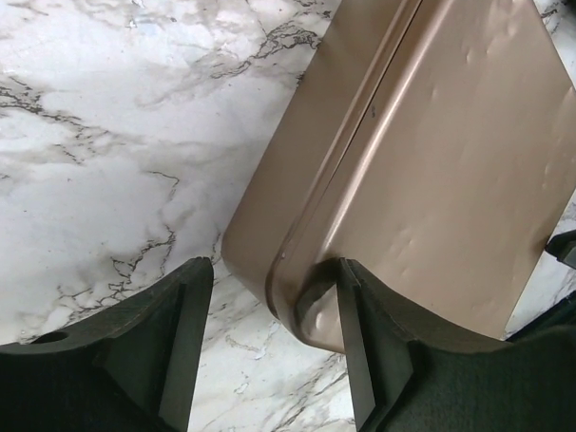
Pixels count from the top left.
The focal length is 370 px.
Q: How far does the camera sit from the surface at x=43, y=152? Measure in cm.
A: 15.0 centimeters.
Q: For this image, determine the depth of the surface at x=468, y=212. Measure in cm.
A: 18.2 centimeters.
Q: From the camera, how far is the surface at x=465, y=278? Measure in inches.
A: 7.8 inches.
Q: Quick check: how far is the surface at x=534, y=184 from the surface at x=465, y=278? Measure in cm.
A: 7.0 centimeters.
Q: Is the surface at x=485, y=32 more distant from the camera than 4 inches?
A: Yes.
